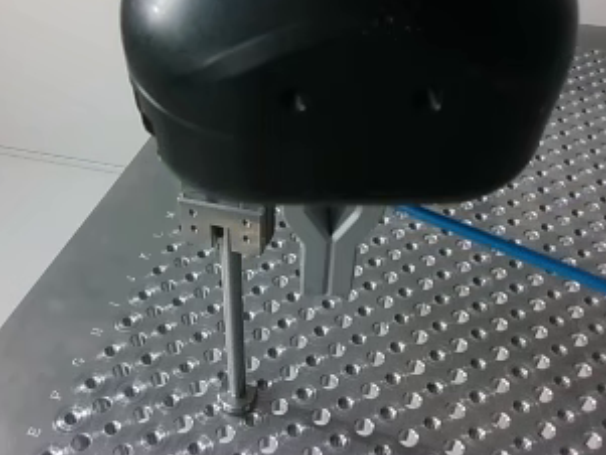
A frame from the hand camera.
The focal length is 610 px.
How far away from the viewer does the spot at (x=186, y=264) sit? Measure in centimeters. The camera is 36.1 centimeters from the spot at (x=186, y=264).
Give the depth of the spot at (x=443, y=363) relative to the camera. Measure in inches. Close to 12.2 inches.
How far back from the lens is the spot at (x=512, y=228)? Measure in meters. That's 0.394 meters.
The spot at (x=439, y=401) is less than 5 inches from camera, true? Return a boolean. False
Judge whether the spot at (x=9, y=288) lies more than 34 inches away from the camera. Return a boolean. True
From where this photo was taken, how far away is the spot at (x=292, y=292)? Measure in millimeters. Its depth is about 343 millimeters.
